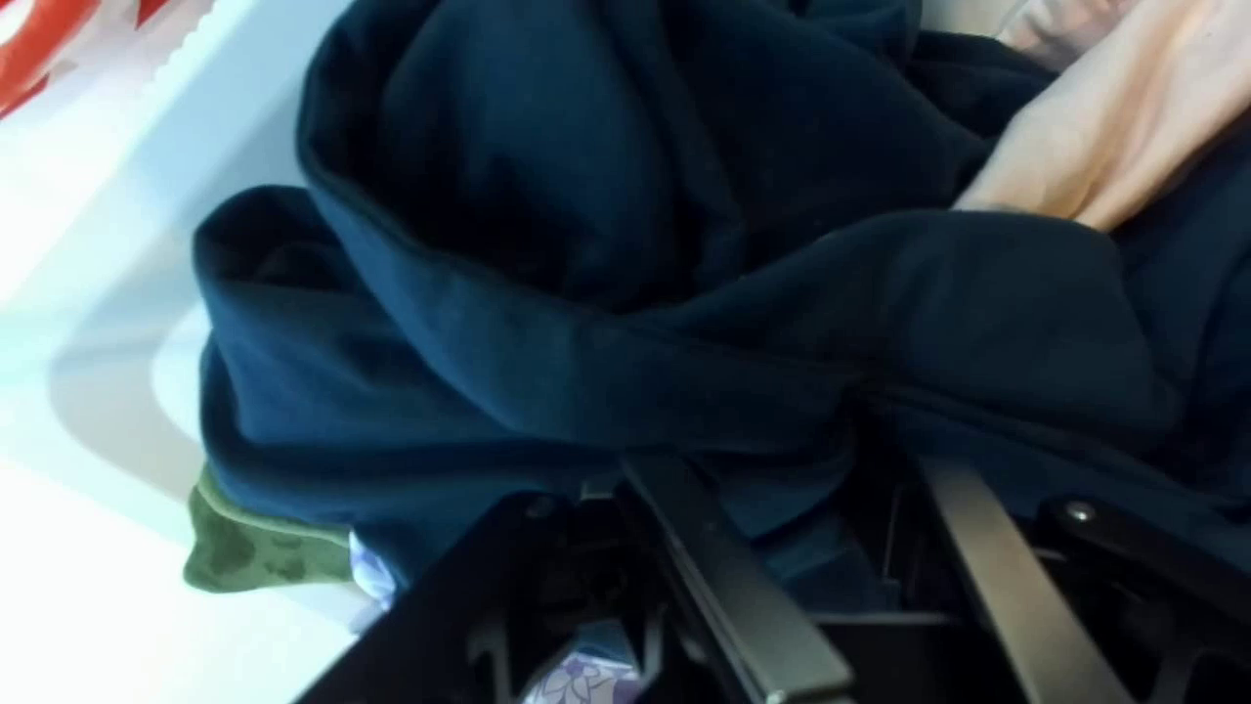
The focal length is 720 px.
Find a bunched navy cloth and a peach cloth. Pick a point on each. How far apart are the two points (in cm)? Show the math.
Bunched navy cloth: pixel (547, 361), depth ≈ 11.5 cm
Peach cloth: pixel (1096, 138), depth ≈ 17.5 cm
Offset across the image ≈ 13.8 cm
Depth offset = 17.5 - 11.5 = 6.0 cm
Distance = √(offset across the image² + depth offset²) = √(13.8² + 6.0²) = 15.0 cm
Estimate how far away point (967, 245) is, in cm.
12.8
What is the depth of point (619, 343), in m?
0.115
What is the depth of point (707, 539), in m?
0.100
